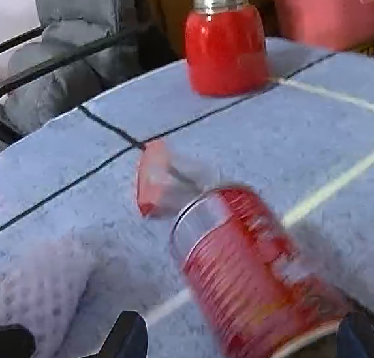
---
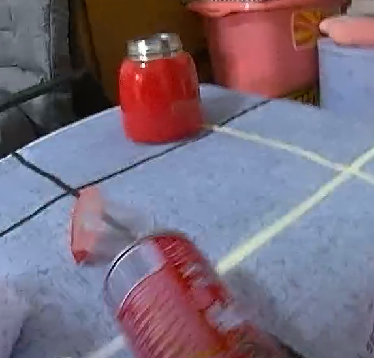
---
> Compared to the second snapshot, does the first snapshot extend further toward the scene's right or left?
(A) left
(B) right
(A) left
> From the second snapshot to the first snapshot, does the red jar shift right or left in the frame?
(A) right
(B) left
(A) right
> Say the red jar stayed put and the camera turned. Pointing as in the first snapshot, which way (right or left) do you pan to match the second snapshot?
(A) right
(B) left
(A) right
